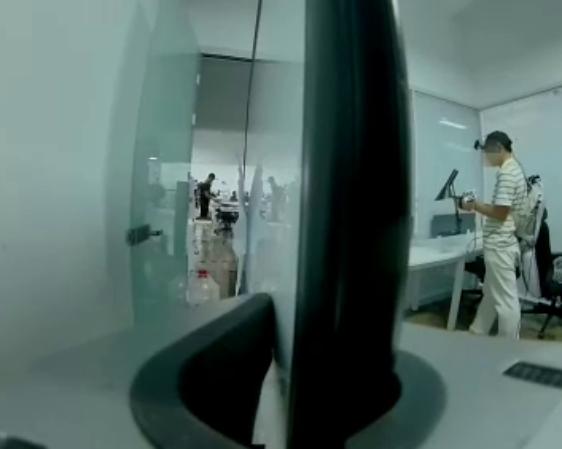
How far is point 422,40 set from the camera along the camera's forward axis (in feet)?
6.263

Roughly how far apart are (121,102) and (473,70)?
353.9 cm

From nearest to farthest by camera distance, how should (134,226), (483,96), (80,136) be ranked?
(80,136)
(134,226)
(483,96)

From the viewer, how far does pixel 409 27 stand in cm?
185.8

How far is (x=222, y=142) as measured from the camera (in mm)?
1872

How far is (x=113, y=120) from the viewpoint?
80.3cm

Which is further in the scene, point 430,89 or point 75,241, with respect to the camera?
point 430,89

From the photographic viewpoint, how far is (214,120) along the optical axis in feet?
5.988

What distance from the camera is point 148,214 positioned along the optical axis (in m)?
1.167

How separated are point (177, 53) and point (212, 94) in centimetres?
60.1

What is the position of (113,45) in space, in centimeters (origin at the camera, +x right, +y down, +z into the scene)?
(-68.5, -68.0, 67.7)

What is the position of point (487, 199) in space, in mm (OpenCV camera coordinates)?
(2386, -187, 2257)

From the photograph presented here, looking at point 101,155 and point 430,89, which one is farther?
point 430,89

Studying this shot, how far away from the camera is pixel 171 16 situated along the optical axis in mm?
1020

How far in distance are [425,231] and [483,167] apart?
1.187 meters

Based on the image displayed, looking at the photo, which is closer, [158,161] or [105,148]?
[105,148]

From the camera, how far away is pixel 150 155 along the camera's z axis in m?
1.117

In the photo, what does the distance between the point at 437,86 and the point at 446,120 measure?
1.259 feet

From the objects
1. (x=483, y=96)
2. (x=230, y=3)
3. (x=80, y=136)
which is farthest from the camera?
(x=483, y=96)

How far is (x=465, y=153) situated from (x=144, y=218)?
307.0 centimetres

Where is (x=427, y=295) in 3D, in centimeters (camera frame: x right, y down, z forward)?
(145.4, 76.1, 221.7)

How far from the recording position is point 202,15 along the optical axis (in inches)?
58.99

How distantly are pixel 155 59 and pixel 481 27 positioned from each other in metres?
3.421
